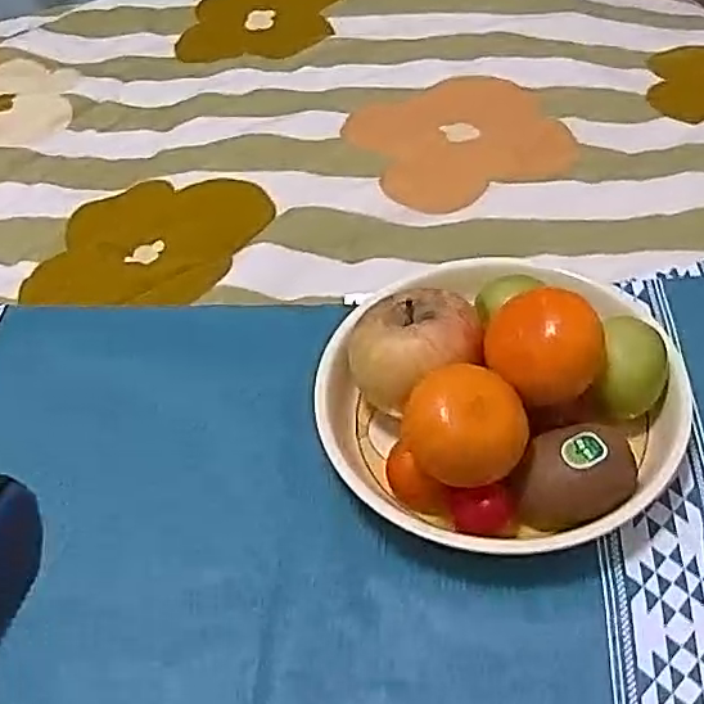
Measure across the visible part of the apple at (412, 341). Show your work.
True size ≈ 7.3 cm
Endpoints: (352, 379), (473, 304)
Apparent size = sqrt((473 - 352)^2 + (379 - 304)^2) = 142 px
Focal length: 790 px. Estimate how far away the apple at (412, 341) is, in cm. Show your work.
Distance from the camera = focal length * true size / apparent size = 790 * 7.3 / 142 = 40.6 cm
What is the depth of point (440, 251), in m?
0.840
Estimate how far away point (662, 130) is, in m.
0.958
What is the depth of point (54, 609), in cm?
35.5
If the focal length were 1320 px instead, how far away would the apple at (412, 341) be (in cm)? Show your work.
Distance from the camera = focal length * true size / apparent size = 1320 * 7.3 / 142 = 67.9 cm
